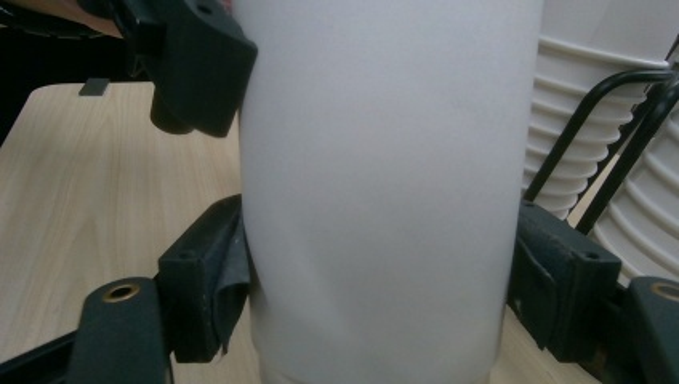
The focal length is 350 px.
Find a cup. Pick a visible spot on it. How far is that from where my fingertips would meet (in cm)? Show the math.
Where the fingertips would meet: pixel (366, 212), depth ~ 11.2 cm
Cup: pixel (383, 191), depth ~ 6.2 cm
Forward = object depth - fingertip depth = 6.2 - 11.2 = -5.0 cm
Right of the fingertips ~ -0.1 cm
Down from the fingertips ~ -0.7 cm
Total distance = sqrt(forward**2 + right**2 + down**2) = sqrt((-5.0)**2 + (-0.1)**2 + (-0.7)**2) = 5.0 cm
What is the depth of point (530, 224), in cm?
7.8
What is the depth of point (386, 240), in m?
0.064
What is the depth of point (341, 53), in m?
0.057
